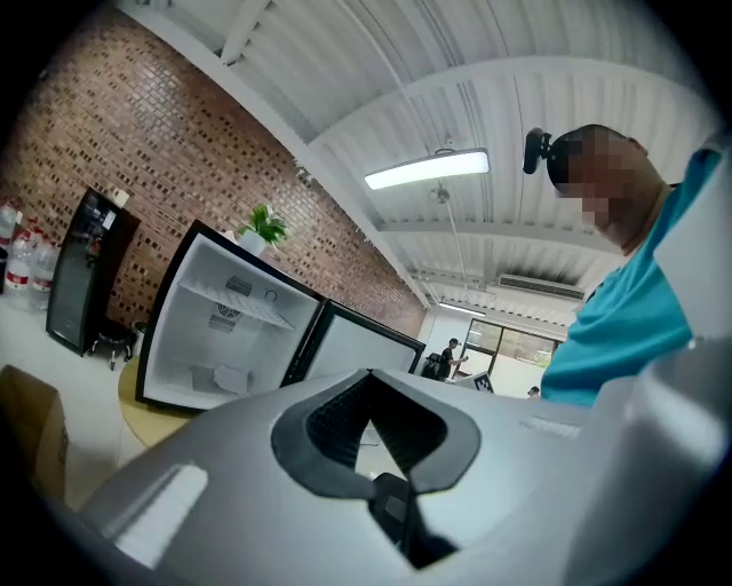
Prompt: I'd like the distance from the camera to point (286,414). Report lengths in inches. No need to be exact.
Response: 2 inches

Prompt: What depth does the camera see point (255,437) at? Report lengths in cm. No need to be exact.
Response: 4 centimeters

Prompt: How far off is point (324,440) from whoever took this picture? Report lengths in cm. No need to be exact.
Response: 7 centimeters

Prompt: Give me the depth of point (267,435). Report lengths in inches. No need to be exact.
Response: 2 inches

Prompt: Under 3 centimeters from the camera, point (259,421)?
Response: No

